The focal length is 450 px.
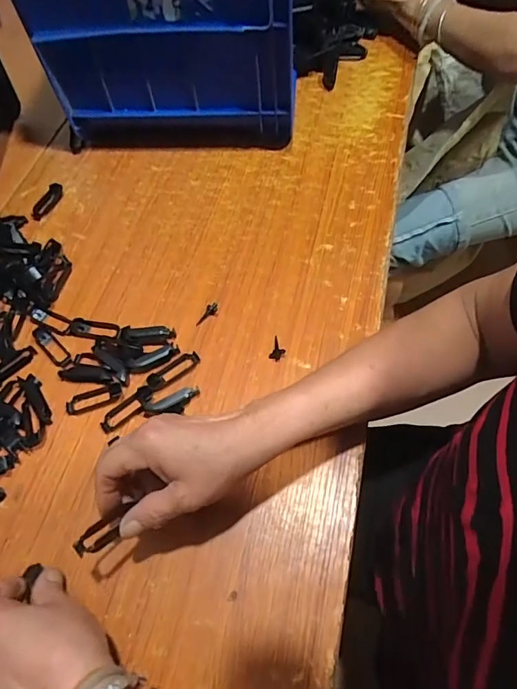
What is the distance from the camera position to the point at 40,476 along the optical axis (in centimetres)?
41.4

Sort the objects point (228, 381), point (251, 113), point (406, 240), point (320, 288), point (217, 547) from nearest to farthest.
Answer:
point (217, 547) < point (228, 381) < point (320, 288) < point (251, 113) < point (406, 240)

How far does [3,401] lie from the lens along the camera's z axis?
437mm

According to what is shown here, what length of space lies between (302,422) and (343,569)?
0.427ft

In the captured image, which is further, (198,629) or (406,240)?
(406,240)

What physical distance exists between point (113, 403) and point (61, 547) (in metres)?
0.131

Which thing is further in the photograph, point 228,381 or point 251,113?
point 251,113

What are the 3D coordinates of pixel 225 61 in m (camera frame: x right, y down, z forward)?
(-0.037, -0.324, 0.512)

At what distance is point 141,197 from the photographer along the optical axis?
1.914 ft

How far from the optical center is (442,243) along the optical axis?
0.746 m

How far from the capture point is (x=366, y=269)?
499mm

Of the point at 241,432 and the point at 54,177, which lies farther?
the point at 54,177

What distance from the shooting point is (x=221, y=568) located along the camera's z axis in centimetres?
36.5

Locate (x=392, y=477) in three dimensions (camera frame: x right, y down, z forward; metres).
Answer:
(0.142, 0.141, 0.474)

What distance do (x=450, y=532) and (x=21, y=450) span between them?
0.373 meters

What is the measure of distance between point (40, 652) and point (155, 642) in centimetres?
9.8

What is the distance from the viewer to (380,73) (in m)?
0.670

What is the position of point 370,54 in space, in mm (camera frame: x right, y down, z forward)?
(172, -446, 689)

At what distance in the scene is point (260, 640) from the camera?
33.8 cm

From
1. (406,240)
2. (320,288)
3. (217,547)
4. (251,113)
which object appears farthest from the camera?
(406,240)

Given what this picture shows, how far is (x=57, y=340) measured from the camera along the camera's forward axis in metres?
0.485

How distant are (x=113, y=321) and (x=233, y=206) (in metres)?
0.210

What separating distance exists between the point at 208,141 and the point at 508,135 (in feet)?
1.797
